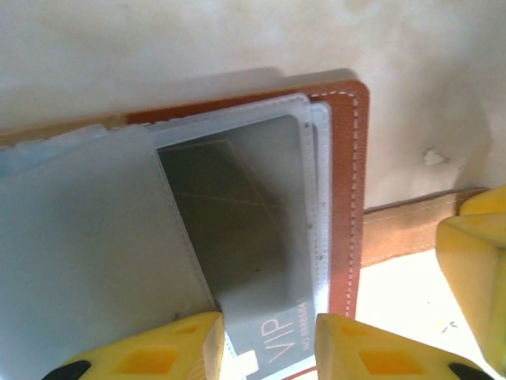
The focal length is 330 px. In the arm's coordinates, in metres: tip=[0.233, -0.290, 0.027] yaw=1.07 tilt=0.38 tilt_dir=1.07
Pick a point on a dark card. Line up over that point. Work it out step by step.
Dark card: at (246, 238)
Where the gripper would land: (262, 316)
Error right in the image ≈ -0.004 m
Error up in the image ≈ 0.026 m
Image right, in the arm's axes = (cos(yaw), sin(yaw)) = (cos(1.07), sin(1.07)) = (0.480, 0.877)
Image up, in the arm's axes = (-sin(yaw), cos(yaw)) = (-0.877, 0.480)
Move = error right · image right + error up · image up = -0.004 · (0.480, 0.877) + 0.026 · (-0.877, 0.480) = (-0.025, 0.009) m
Goal = tip + move = (0.233, -0.290) + (-0.025, 0.009) = (0.208, -0.281) m
Length of the move = √((-0.025)² + 0.009²) = 0.027 m
Lined up to begin with (within 0.02 m)? 0.027 ≥ 0.02, so no
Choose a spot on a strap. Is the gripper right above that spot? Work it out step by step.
Strap: at (397, 233)
Where the gripper would land: (262, 316)
Error right in the image ≈ 0.052 m
Error up in the image ≈ 0.014 m
Image right, in the arm's axes = (cos(yaw), sin(yaw)) = (cos(1.07), sin(1.07)) = (0.480, 0.877)
Image up, in the arm's axes = (-sin(yaw), cos(yaw)) = (-0.877, 0.480)
Move = error right · image right + error up · image up = 0.052 · (0.480, 0.877) + 0.014 · (-0.877, 0.480) = (0.013, 0.052) m
Goal = tip + move = (0.233, -0.290) + (0.013, 0.052) = (0.246, -0.238) m
Length of the move = √(0.013² + 0.052²) = 0.054 m
Lined up (within 0.02 m)? 0.054 ≥ 0.02, so no
